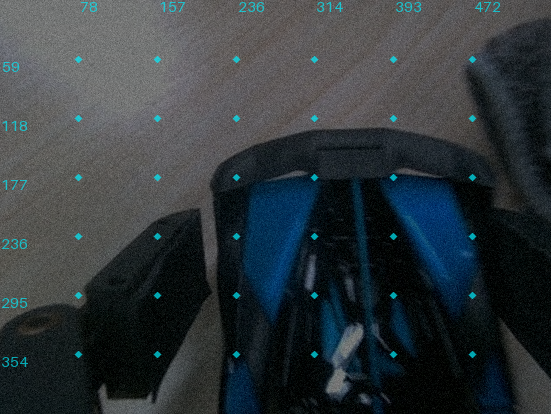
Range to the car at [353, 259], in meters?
around 0.074 m
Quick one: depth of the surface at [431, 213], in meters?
around 0.074 m
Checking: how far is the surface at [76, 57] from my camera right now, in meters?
around 0.163 m
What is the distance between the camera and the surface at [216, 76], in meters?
around 0.153 m
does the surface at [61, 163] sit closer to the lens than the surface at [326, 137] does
no
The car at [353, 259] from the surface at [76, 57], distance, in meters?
around 0.151 m
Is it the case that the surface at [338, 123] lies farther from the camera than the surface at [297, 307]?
yes
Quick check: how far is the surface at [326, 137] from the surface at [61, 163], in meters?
around 0.105 m
